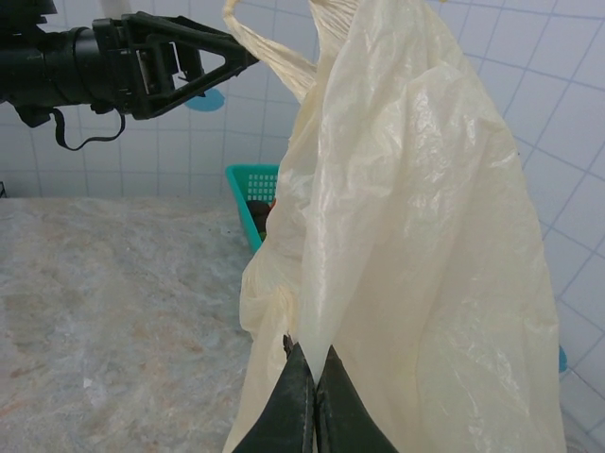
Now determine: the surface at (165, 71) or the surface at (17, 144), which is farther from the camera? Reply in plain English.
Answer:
I'd go with the surface at (17, 144).
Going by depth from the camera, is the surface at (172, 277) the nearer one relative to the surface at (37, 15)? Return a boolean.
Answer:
False
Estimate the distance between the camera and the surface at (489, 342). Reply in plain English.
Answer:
Looks like 139 mm.
